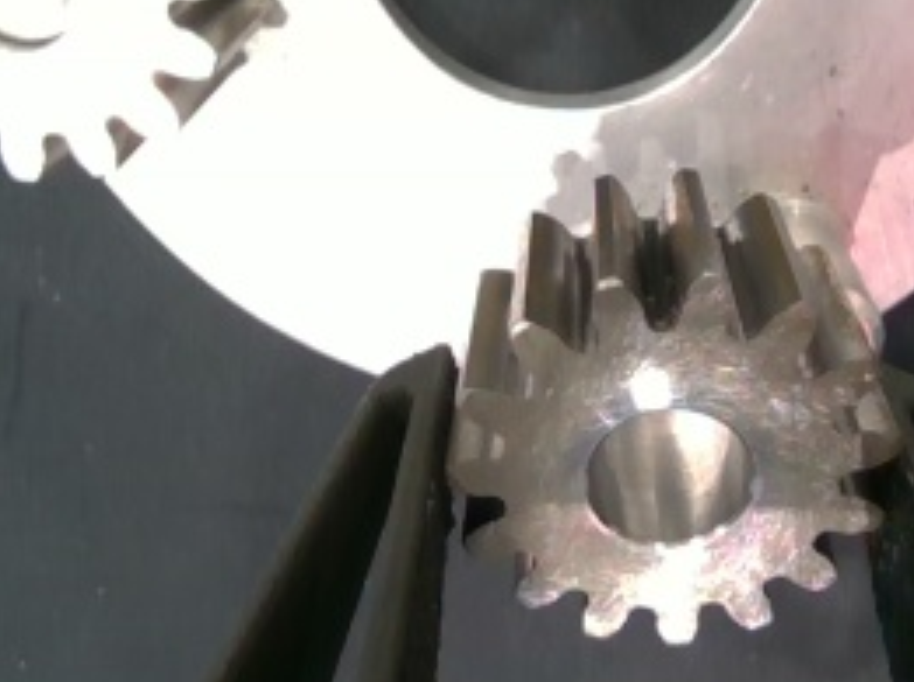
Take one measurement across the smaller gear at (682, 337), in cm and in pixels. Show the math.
Real size ≈ 4.4 cm
Opposite edges: (658, 612), (697, 180)
Size in pixels = sqrt((697 - 658)^2 + (612 - 180)^2) = 434 px
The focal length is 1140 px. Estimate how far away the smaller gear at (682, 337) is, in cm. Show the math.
Distance from the camera = focal length * real size / size in pixels = 1140 * 4.4 / 434 = 11.6 cm
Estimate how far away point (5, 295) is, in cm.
16.2
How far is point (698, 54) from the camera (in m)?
0.141
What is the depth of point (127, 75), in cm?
11.0
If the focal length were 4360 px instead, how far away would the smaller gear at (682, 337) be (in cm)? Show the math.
Distance from the camera = focal length * real size / size in pixels = 4360 * 4.4 / 434 = 44.2 cm
